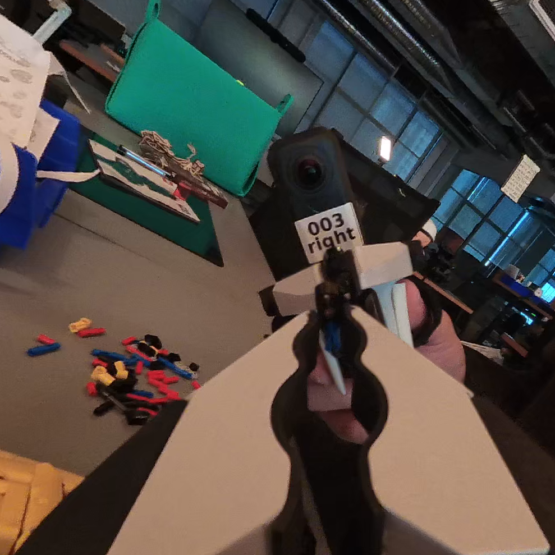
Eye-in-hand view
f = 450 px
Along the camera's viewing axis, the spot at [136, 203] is 0.785 m out.
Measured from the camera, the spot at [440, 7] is 5.060 m away.
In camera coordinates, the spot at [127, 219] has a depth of 0.692 m.
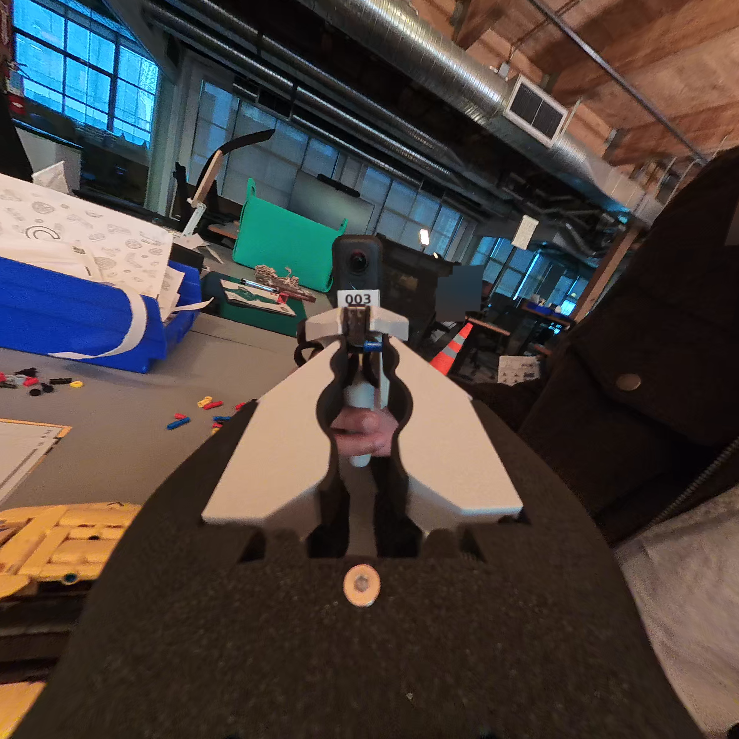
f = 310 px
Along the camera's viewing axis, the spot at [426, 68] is 2.914 m out.
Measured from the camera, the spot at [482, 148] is 4.639 m away.
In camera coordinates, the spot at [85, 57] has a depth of 4.453 m.
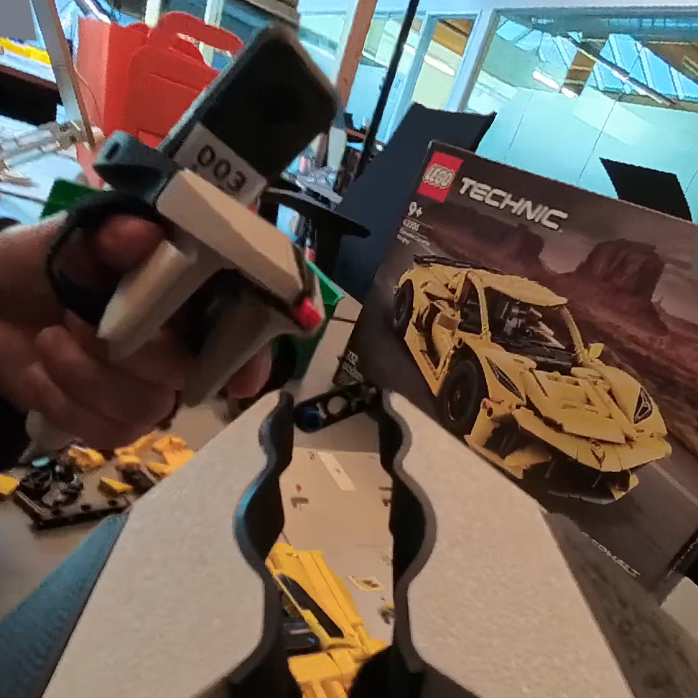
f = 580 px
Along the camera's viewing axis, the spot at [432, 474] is 0.102 m out.
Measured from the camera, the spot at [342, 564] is 0.350 m away.
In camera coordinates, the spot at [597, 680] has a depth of 0.062 m.
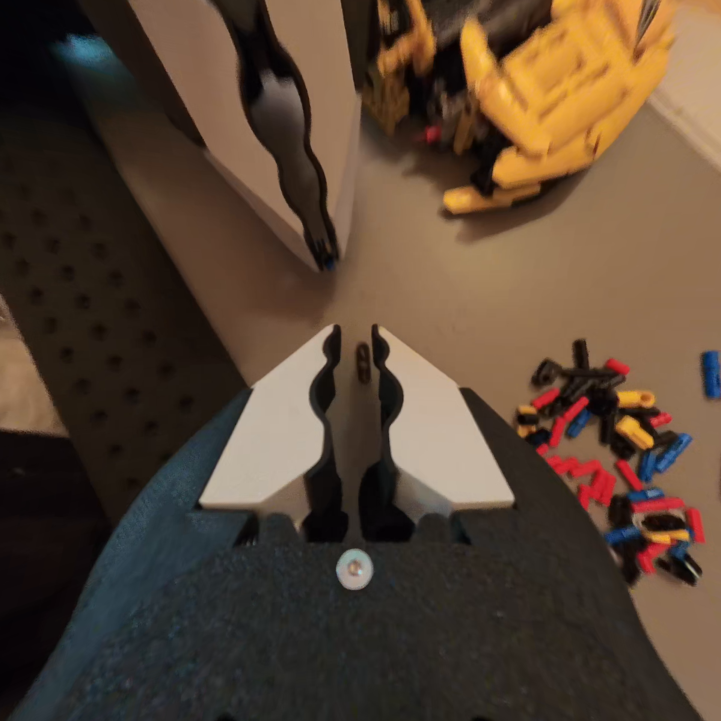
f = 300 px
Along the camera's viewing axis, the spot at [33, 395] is 0.195 m out.
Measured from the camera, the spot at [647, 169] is 0.174 m away.
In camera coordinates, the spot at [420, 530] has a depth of 0.058 m.
